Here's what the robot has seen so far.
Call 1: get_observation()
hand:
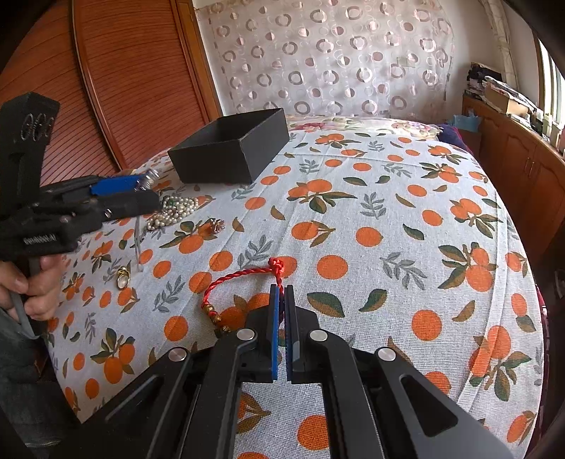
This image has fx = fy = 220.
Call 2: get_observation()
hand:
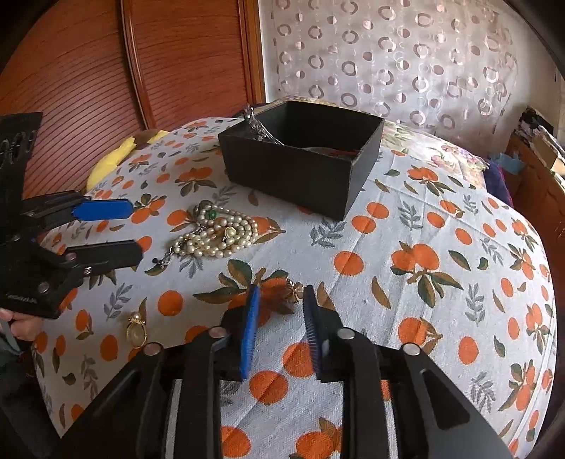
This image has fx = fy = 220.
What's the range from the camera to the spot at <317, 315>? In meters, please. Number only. 0.091
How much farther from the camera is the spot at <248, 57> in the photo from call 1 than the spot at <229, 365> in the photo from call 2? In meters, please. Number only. 1.501
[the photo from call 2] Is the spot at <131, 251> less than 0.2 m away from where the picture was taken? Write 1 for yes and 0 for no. 1
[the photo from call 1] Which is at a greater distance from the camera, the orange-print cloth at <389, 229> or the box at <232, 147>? box
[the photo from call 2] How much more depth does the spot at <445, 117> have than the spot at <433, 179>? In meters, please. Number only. 1.032
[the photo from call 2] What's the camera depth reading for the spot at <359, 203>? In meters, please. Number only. 0.188
